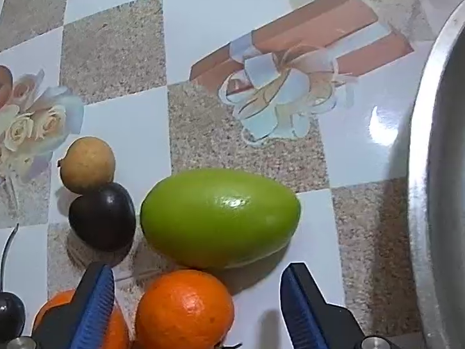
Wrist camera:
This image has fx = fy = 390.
Prompt: To slide the orange at column 186, row 313 toward the dark round fruit at column 100, row 217, which way do I push it, left or right, from the camera's view?
Response: left

Prompt: For a person standing opposite the camera and facing it, which side of the dark round fruit at column 100, row 217 is the green fruit at column 211, row 217 on from their point of view, right or left?
Response: left

Prompt: If the picture were flipped upside down, would the orange at column 186, row 313 be above the dark round fruit at column 100, row 217?
Response: yes

